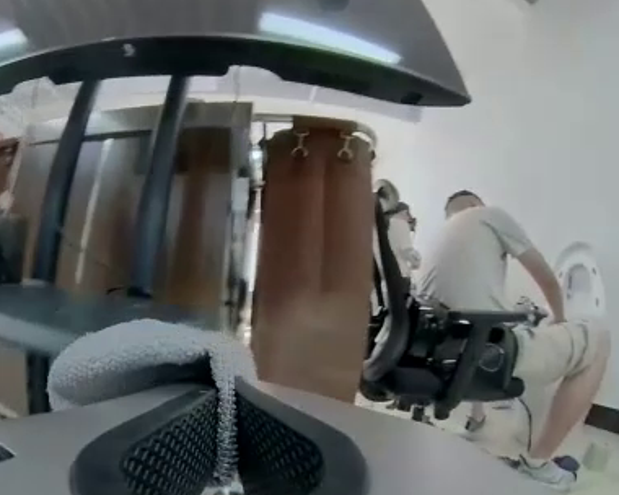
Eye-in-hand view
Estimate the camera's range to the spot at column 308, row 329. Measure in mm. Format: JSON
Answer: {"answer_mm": 514}
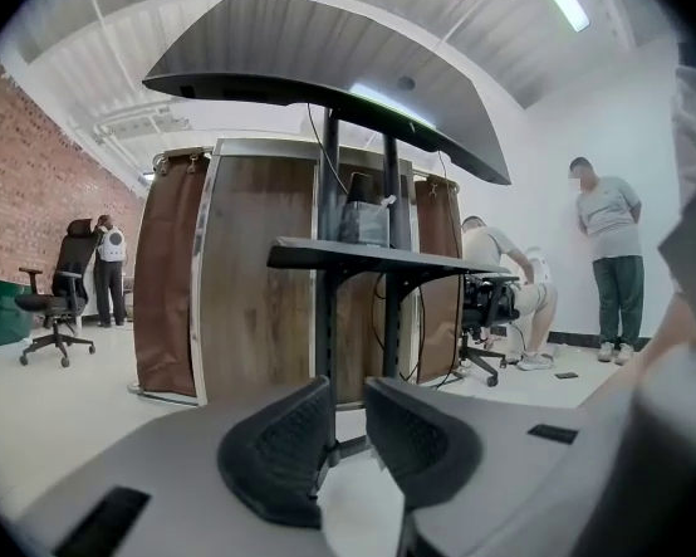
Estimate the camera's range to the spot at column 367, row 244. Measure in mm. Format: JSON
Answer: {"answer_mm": 294}
